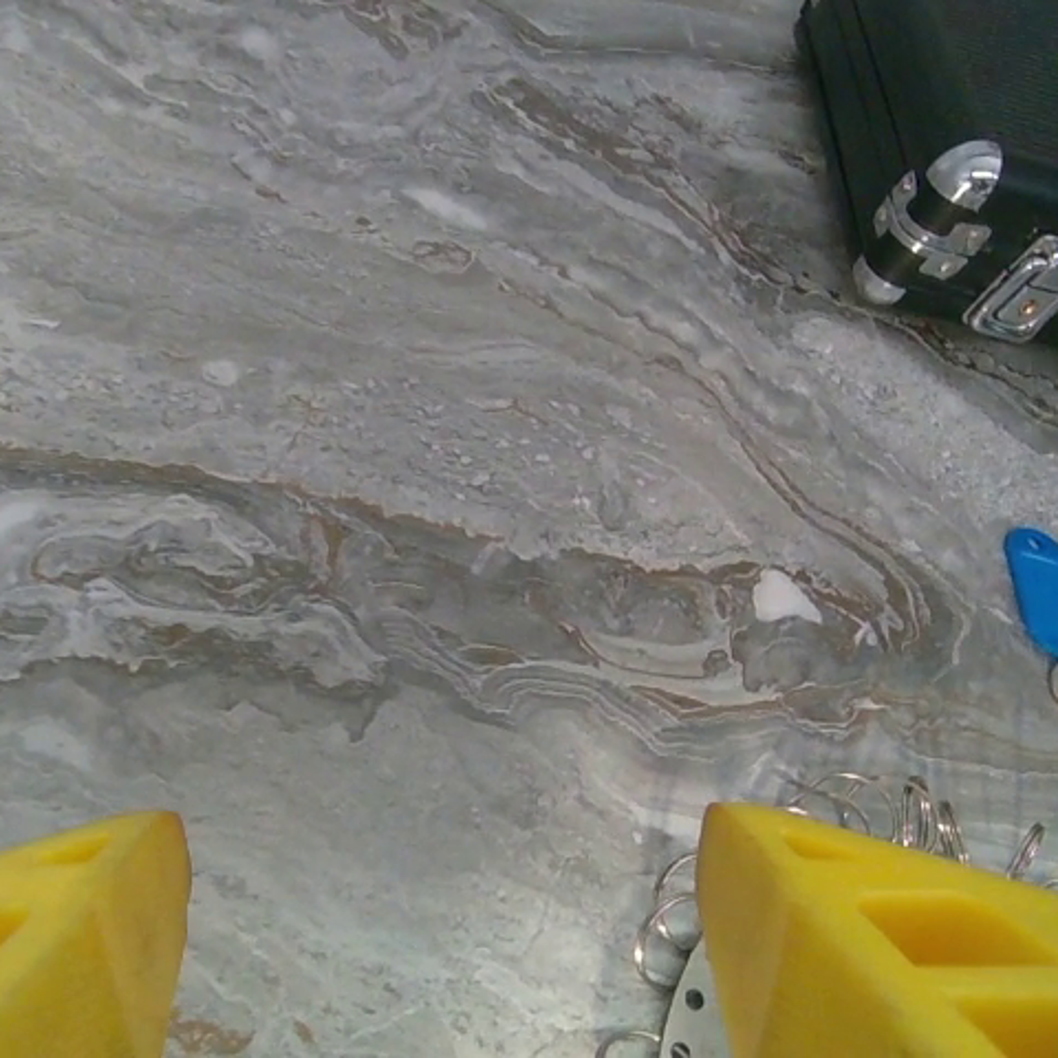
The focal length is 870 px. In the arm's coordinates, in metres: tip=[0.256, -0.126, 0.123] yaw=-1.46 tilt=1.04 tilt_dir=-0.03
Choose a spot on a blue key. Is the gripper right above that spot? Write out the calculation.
Blue key: at (1048, 591)
Spot straight below the gripper: (321, 969)
Gap right in the image ≈ 0.223 m
Gap up in the image ≈ 0.114 m
Image right, in the arm's axes = (cos(yaw), sin(yaw)) = (cos(-1.46), sin(-1.46)) = (0.111, -0.994)
Image up, in the arm's axes = (-sin(yaw), cos(yaw)) = (0.994, 0.111)
Move = gap right * image right + gap up * image up = 0.223 * (0.111, -0.994) + 0.114 * (0.994, 0.111) = (0.138, -0.209) m
New position = tip + move = (0.256, -0.126) + (0.138, -0.209) = (0.394, -0.335) m
Distance to move = sqrt(0.138^2 + (-0.209)^2) = 0.250 m
Lined up (within 0.02 m)? 0.250 >= 0.02, so no
